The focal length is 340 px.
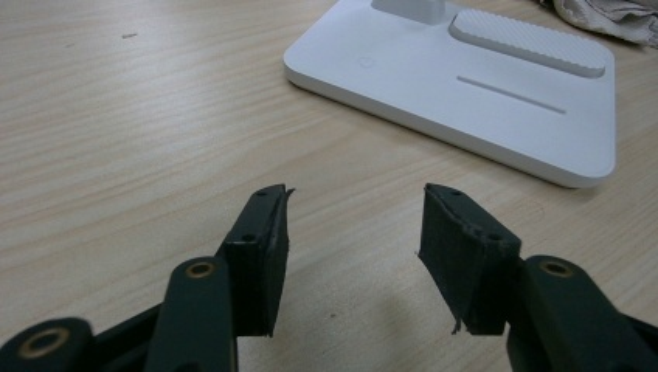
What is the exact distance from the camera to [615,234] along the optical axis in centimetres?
14.0

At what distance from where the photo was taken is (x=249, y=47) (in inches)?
8.23

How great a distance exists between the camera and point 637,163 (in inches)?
6.64

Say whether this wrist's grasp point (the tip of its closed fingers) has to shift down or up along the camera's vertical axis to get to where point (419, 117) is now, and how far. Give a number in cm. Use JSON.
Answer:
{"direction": "up", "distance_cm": 4.1}

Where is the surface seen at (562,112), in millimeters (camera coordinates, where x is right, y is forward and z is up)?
(117, 168, 37)

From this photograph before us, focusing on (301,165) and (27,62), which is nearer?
(301,165)

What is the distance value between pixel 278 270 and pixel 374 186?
7.6cm

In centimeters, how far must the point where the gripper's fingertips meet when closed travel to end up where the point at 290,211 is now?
3.3

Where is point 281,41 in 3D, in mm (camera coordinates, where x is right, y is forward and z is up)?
(-30, 216, 94)

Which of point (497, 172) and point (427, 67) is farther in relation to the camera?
point (427, 67)

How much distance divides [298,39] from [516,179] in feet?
0.462

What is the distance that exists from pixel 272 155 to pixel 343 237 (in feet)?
0.169

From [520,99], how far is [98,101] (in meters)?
0.214

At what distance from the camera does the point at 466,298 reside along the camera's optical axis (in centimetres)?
7.5

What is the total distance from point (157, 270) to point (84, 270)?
0.024m

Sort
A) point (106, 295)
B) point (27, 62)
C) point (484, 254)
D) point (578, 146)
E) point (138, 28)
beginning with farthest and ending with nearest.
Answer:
point (138, 28)
point (27, 62)
point (578, 146)
point (106, 295)
point (484, 254)

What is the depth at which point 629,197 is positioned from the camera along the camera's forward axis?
154 millimetres

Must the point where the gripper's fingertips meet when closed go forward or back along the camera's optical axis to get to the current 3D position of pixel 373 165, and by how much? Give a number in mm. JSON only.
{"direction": "forward", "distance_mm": 41}

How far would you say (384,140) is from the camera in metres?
0.165

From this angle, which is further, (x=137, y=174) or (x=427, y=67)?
(x=427, y=67)

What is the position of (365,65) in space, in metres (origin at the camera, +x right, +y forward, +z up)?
(0.020, 0.186, 0.067)

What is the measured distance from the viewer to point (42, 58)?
186 mm

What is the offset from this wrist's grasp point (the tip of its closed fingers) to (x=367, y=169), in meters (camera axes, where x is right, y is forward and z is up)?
(0.008, 0.039, 0.015)

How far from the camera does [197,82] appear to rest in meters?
0.183

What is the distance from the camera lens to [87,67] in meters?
0.184

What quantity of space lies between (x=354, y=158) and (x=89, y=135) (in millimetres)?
122

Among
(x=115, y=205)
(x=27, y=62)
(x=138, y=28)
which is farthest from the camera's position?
(x=138, y=28)
